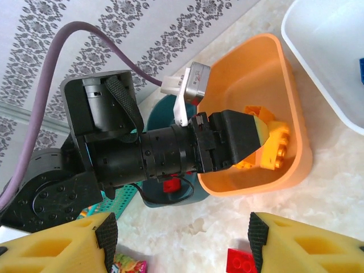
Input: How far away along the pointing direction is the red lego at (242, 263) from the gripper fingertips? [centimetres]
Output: 12.9 cm
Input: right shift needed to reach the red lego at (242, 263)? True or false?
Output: true
